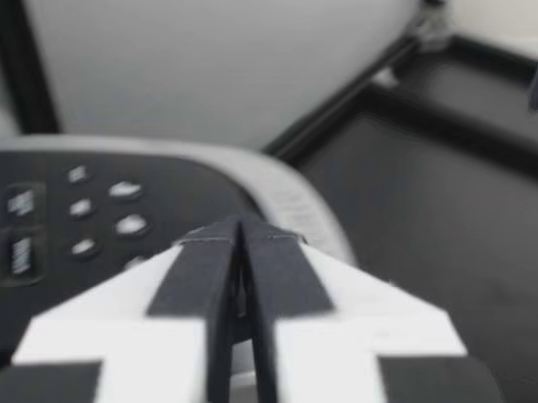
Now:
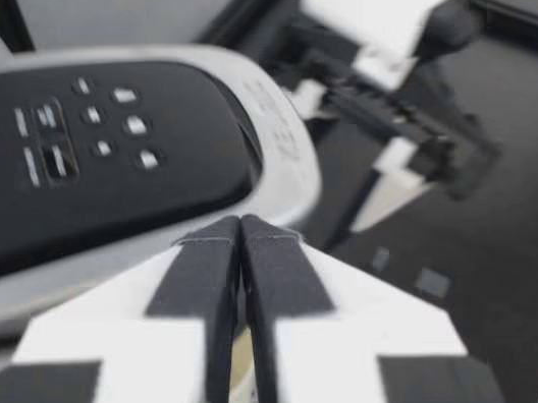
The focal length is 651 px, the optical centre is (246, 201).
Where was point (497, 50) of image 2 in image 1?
out of view
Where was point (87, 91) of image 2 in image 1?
[81, 180]
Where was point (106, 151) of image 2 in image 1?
[87, 248]
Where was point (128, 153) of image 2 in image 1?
[114, 253]
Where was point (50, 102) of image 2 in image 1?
[35, 187]
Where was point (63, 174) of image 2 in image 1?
[23, 271]
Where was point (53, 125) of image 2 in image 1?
[29, 213]
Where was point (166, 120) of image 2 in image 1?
[170, 222]
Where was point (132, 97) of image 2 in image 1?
[135, 192]
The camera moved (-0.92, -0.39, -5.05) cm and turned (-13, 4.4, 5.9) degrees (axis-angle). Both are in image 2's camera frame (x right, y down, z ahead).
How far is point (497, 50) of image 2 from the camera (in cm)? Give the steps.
Same point in image 1: out of view, so can't triangulate
Estimated depth ≈ 65.3 cm
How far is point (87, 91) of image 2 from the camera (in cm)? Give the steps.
Same point in image 1: (81, 180)
Lens distortion: small
With the camera's turn undone = (81, 180) rotated by (13, -4.4, -5.9) degrees = (11, 47)
Disparity in x = 11 - 87 = -76 px
Pixels from centre = 11 - 246 = -235 px
Depth = (focal length * move right - pixels from centre * move ahead) / disparity = (651 * (-0.92) - (-235) * (-5.05)) / (-76) = (-598.92 - 1186.75) / (-76) = -1785.67 / (-76) = 23.5 cm
